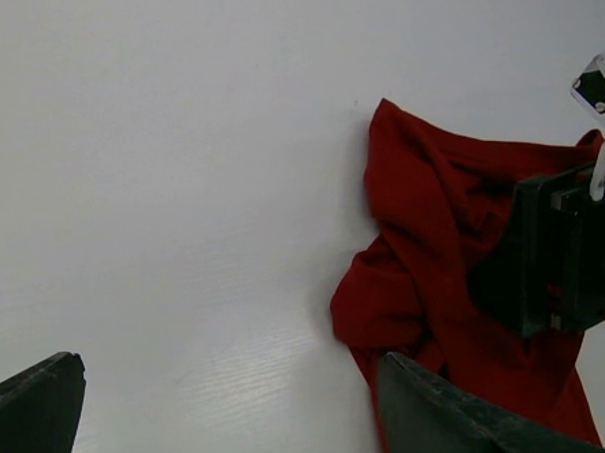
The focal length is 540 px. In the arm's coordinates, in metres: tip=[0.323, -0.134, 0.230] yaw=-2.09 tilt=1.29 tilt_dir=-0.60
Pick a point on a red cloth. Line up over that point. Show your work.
Red cloth: at (441, 185)
Where the gripper would land: (152, 451)
Gap right in the image ≈ 0.209 m
Gap up in the image ≈ 0.206 m
Image right, in the arm's axes = (cos(yaw), sin(yaw)) = (cos(-2.09), sin(-2.09)) = (-0.496, -0.868)
Image up, in the arm's axes = (-sin(yaw), cos(yaw)) = (0.868, -0.496)
Move = gap right × image right + gap up × image up = 0.209 × (-0.496, -0.868) + 0.206 × (0.868, -0.496) = (0.075, -0.284) m
Target = tip + move = (0.323, -0.134) + (0.075, -0.284) = (0.398, -0.418) m
Distance to move = √(0.075² + (-0.284)²) = 0.294 m
Lined up before moving (within 0.02 m)? 0.294 ≥ 0.02, so no
